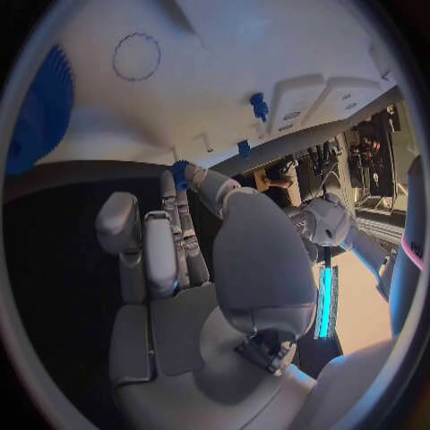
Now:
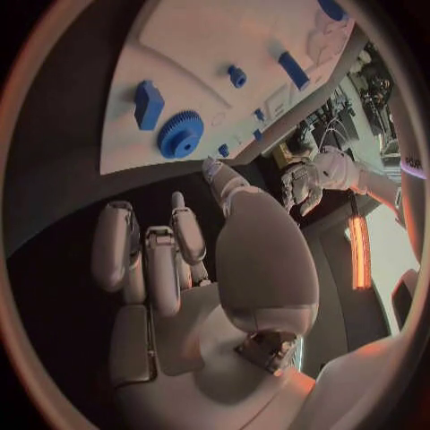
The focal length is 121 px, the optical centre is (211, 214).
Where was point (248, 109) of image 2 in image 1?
[242, 83]
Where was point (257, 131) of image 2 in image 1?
[244, 143]
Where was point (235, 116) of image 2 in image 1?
[206, 83]
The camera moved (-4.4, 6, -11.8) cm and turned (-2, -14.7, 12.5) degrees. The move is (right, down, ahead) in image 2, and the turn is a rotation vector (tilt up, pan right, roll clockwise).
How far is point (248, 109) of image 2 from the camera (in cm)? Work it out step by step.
Match in image 1: (242, 83)
Lens distortion: too large to triangulate
Estimated depth: about 18.1 cm
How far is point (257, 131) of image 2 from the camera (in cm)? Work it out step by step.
Match in image 1: (244, 143)
Lens distortion: too large to triangulate
Estimated depth: about 29.2 cm
